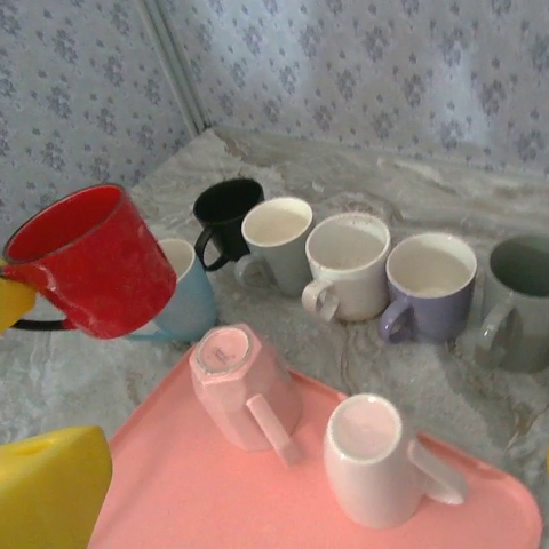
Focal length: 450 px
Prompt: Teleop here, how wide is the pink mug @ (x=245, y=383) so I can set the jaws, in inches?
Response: 3.0 inches or so.

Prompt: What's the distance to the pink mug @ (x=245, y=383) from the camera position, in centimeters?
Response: Its depth is about 35.7 centimeters.

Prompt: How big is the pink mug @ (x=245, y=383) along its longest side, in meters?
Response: 0.132 meters.

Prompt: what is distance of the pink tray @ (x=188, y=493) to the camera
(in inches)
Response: 16.0 inches from the camera.

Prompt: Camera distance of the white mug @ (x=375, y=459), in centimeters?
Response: Roughly 29.7 centimeters from the viewpoint.

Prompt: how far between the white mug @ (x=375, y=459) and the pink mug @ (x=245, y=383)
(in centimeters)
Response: Just about 12.0 centimeters.

